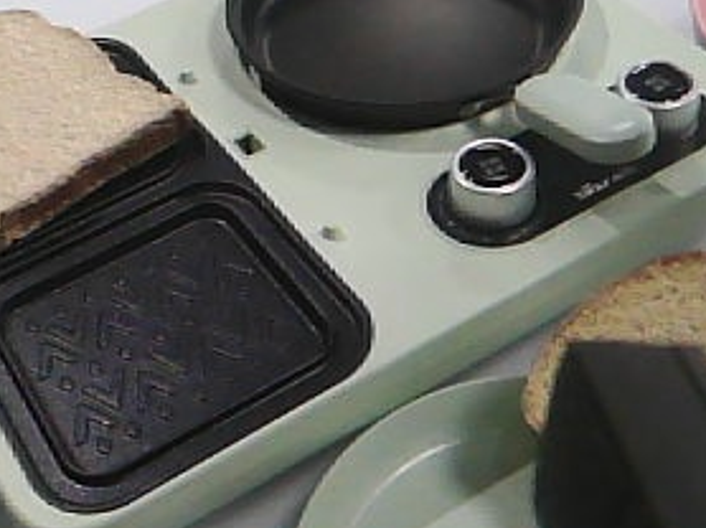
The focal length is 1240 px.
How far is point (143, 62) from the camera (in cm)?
60.4
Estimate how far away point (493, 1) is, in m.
0.607
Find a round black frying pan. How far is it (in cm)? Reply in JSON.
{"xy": [394, 11], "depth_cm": 61.3}
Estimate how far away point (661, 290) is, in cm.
43.3
